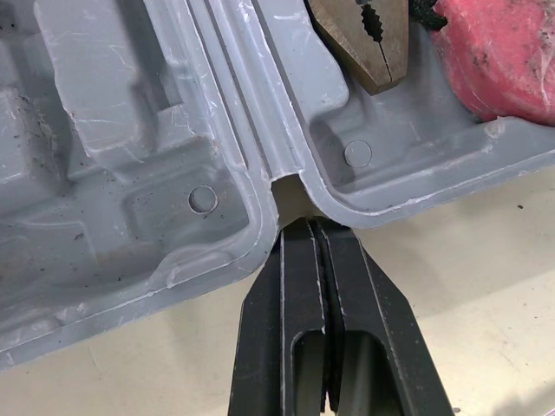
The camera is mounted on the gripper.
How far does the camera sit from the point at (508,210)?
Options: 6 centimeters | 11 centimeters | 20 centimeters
11 centimeters
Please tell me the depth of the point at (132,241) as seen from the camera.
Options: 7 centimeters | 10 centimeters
10 centimeters
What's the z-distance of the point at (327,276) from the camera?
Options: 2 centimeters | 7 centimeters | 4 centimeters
7 centimeters
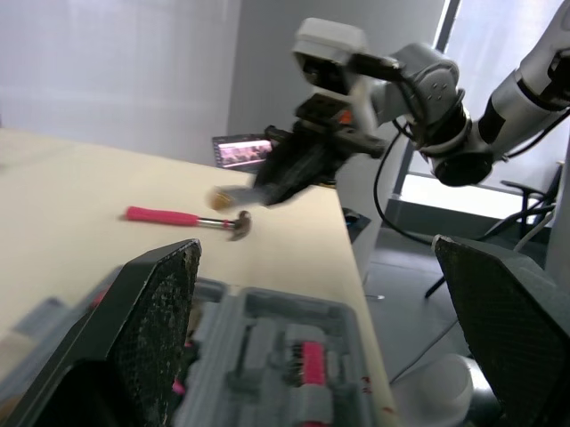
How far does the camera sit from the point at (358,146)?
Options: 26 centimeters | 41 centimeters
26 centimeters
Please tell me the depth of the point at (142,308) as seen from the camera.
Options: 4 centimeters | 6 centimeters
6 centimeters
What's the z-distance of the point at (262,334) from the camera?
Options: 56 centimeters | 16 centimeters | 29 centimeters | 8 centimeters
29 centimeters
